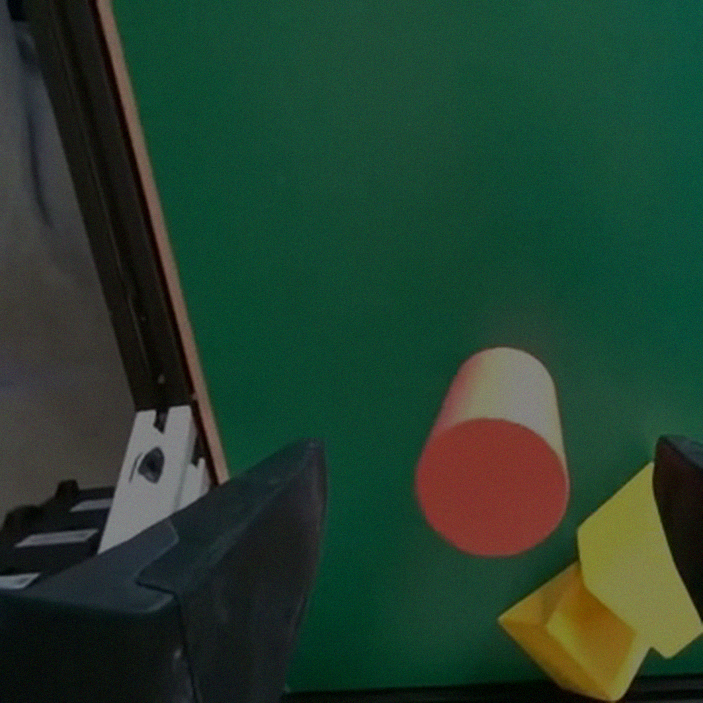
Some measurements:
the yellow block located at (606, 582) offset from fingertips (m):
0.030 right; 0.052 down; 0.031 forward
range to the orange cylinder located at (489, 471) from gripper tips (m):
0.016
